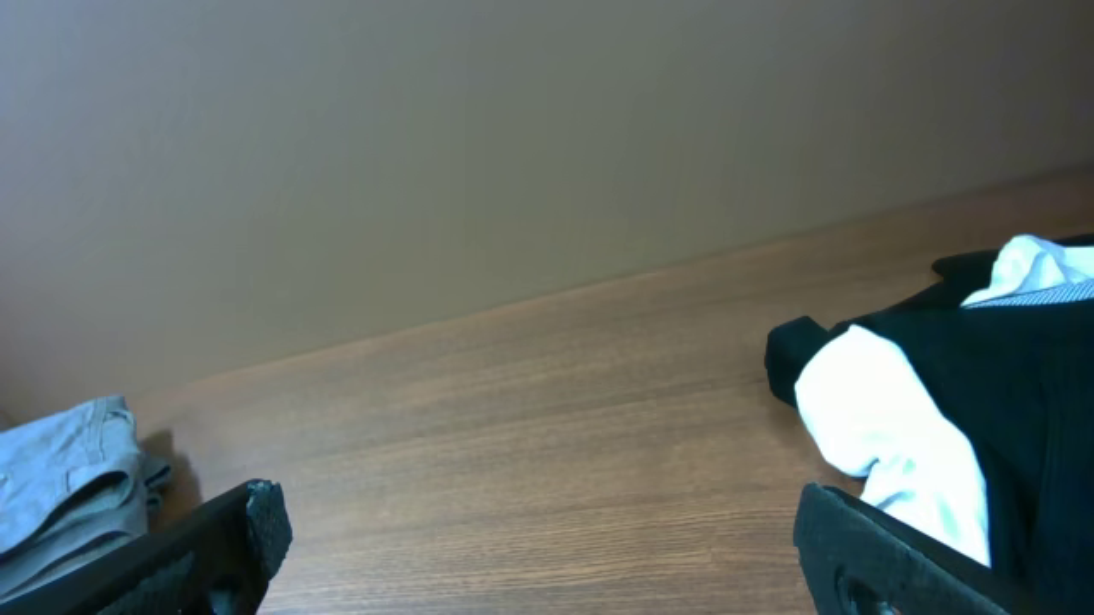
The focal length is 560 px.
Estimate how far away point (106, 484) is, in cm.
44.4
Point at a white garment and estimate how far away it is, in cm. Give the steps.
Pixel: (886, 438)
Endpoints: (865, 486), (950, 423)
Size in pixels = sqrt((950 - 865)**2 + (486 - 423)**2) = 106 px
Physical size ~ 5.3 cm
Depth = focal length * physical size / size in pixels = 560 * 5.3 / 106 = 28.0 cm
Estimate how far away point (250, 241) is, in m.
0.655
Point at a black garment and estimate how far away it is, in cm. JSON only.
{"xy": [1000, 359], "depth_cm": 32.0}
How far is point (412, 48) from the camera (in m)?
0.527
